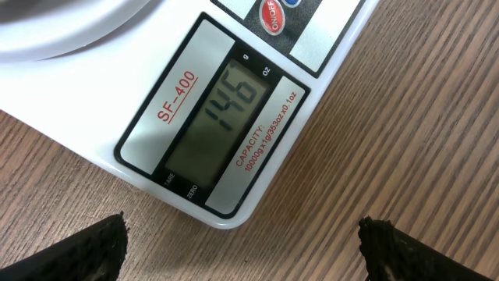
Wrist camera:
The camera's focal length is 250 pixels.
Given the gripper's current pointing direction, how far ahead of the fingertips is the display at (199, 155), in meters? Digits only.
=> 0.020
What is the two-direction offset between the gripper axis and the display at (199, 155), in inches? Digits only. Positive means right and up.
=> -0.8, 0.8
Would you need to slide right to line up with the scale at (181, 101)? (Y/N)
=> N
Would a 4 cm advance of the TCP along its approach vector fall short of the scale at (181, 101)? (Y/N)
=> N
